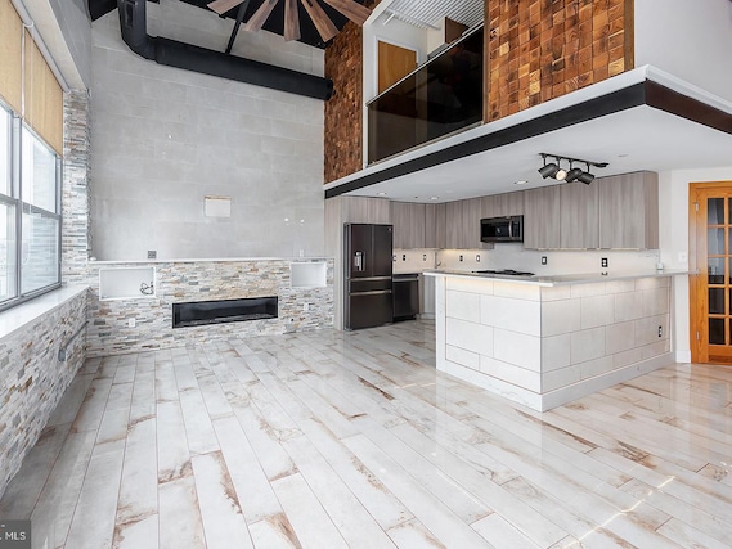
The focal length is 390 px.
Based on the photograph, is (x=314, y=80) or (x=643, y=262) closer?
(x=643, y=262)

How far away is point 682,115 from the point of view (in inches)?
113

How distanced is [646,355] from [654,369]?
0.24 metres

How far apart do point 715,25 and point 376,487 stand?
168 inches

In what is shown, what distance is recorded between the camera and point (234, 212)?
6323 mm

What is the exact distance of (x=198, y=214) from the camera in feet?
19.8

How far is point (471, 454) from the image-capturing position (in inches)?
104

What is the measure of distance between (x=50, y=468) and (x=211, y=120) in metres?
5.27

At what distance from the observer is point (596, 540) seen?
73.4 inches

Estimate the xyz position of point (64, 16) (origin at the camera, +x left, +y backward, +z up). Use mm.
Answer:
(2814, -3516, 2415)

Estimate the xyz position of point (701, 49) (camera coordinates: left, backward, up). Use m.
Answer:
(-2.51, -2.97, 1.68)

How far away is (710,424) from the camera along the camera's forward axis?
3137mm

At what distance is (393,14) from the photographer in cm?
572

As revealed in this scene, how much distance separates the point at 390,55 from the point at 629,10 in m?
4.01

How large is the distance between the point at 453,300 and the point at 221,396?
2605mm

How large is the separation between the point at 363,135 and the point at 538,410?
171 inches

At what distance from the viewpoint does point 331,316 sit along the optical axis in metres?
6.96

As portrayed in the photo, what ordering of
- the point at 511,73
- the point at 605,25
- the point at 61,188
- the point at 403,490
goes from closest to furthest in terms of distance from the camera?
the point at 403,490 → the point at 605,25 → the point at 511,73 → the point at 61,188

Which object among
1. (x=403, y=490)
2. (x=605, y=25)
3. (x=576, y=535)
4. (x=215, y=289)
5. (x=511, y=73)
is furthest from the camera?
(x=215, y=289)

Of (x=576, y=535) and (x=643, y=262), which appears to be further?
(x=643, y=262)

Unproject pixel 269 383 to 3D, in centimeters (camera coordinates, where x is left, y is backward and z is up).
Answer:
(102, -404, -115)

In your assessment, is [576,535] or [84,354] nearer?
[576,535]

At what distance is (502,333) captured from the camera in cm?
377
